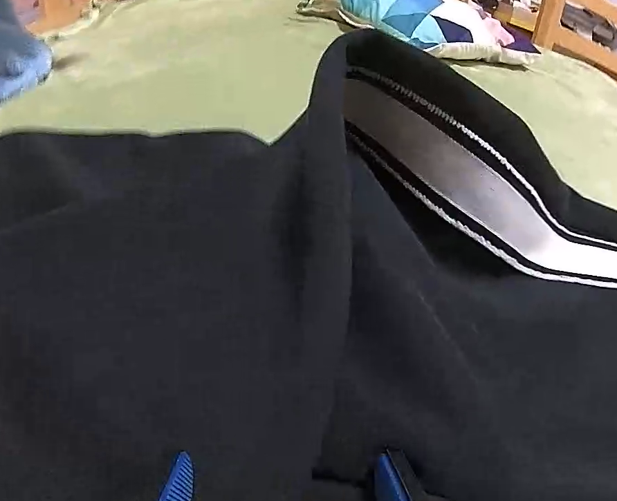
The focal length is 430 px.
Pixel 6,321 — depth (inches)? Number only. 5.8
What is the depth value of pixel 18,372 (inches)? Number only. 5.2
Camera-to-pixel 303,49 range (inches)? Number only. 21.5
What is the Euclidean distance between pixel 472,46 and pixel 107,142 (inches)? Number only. 22.5
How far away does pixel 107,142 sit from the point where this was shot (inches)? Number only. 10.7
